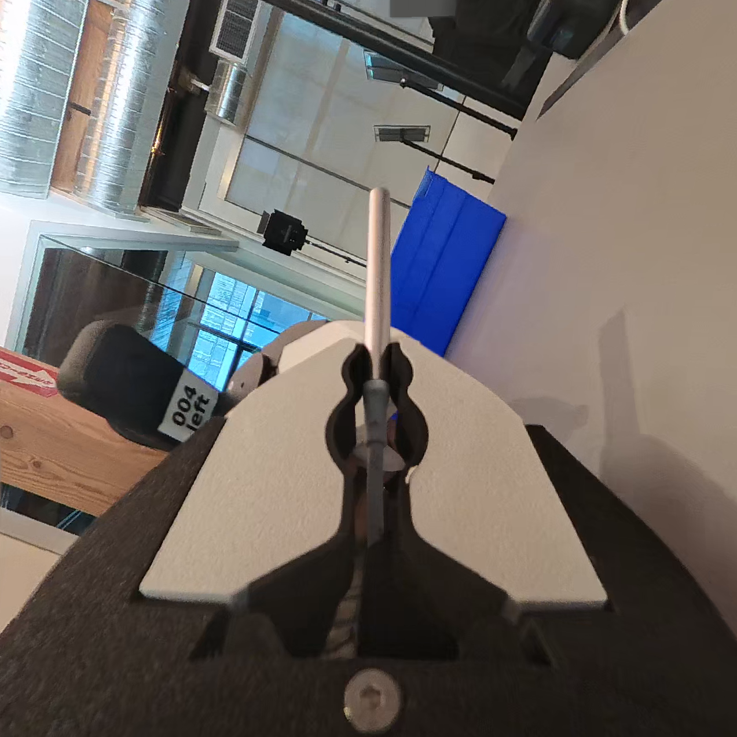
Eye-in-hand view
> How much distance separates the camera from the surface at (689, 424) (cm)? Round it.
The depth is 14 centimeters.
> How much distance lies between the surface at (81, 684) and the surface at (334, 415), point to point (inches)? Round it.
About 2 inches, straight-line.
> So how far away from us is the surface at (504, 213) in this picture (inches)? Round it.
I'd say 21 inches.
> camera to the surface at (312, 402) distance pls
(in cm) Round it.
The camera is 10 centimeters from the surface at (312, 402).
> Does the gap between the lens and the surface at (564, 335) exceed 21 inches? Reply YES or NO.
NO.
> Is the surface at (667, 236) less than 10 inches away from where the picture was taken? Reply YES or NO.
YES.
